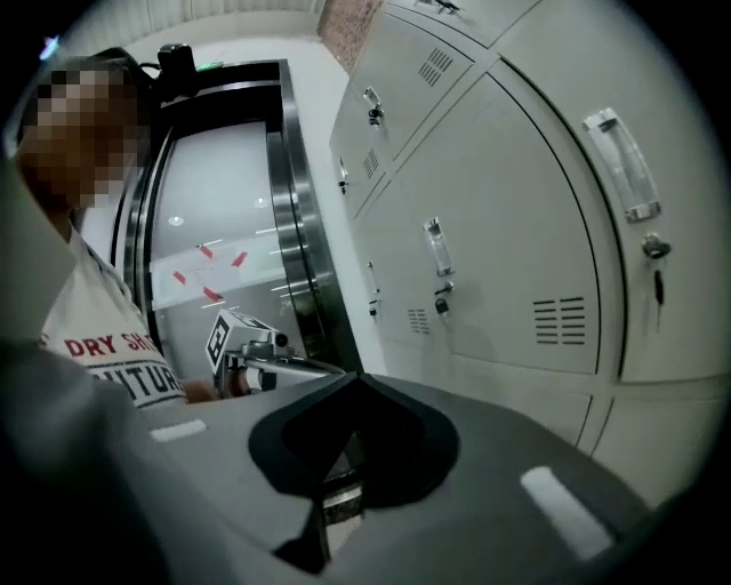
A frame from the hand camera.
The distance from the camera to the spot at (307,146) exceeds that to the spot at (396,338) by 123 millimetres.
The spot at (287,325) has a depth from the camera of 736 millimetres.
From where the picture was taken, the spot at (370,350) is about 634 millimetres away.
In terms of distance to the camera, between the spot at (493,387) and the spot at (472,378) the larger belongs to the spot at (472,378).
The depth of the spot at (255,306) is 696 millimetres.
